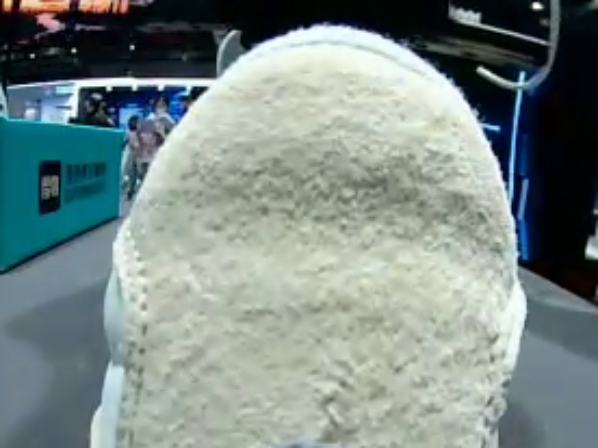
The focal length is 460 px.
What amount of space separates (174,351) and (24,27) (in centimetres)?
600.7

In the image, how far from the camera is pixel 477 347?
0.174 feet

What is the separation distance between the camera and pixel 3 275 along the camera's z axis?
0.350 metres

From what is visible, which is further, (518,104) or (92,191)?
(518,104)

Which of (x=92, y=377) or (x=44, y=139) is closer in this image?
(x=92, y=377)

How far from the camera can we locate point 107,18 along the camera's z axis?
461.0 centimetres

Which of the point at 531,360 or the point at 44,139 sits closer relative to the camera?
the point at 531,360

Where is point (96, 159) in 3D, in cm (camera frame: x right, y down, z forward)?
(-27.3, -9.7, 58.0)

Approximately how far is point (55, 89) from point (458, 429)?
222.48 inches

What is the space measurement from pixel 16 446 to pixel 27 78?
5731 millimetres

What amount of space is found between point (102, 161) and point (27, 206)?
0.737 ft

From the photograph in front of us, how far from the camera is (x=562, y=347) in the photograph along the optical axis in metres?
0.296

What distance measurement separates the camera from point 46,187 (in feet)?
1.435

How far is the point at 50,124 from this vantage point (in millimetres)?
433

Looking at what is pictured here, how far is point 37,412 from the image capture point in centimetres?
16.3

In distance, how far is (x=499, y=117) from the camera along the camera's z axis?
2468mm

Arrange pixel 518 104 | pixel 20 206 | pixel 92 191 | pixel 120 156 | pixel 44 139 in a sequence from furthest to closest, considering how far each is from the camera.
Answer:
pixel 518 104
pixel 120 156
pixel 92 191
pixel 44 139
pixel 20 206

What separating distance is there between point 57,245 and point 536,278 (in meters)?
0.599

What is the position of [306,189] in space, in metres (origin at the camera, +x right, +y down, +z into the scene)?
(0.001, -0.004, 0.055)

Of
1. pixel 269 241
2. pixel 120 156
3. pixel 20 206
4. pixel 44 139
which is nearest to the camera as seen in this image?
pixel 269 241

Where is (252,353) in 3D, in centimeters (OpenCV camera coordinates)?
(-0.5, 1.5, 5.1)

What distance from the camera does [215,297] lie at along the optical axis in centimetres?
5.3
